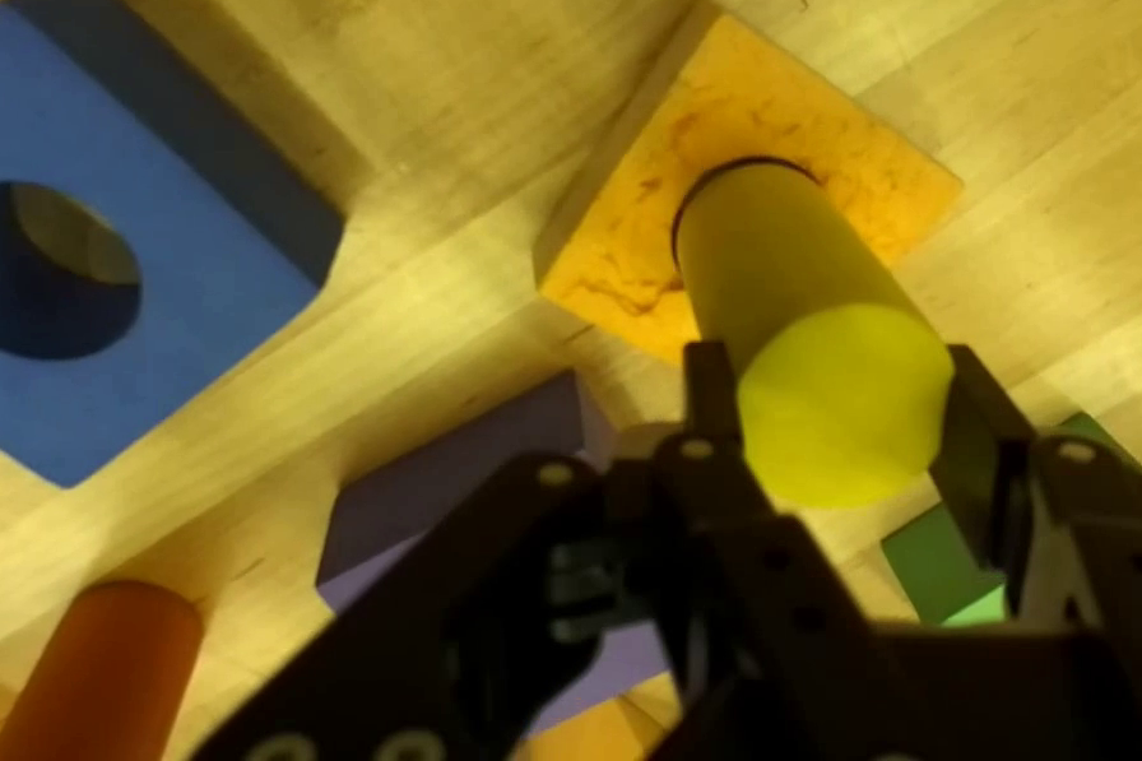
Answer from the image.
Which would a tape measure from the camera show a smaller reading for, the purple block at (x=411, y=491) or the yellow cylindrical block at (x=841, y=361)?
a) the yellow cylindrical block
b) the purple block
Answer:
a
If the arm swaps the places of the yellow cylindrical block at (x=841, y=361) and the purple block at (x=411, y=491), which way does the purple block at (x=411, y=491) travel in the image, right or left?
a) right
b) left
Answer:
a
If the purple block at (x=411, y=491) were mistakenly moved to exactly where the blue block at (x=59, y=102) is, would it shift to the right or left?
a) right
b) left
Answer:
b
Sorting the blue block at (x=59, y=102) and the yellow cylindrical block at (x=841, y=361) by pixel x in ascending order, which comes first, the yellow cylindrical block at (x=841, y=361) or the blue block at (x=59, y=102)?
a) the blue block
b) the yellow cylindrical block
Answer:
a
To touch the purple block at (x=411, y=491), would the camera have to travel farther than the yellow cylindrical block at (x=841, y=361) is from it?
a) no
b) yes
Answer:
b
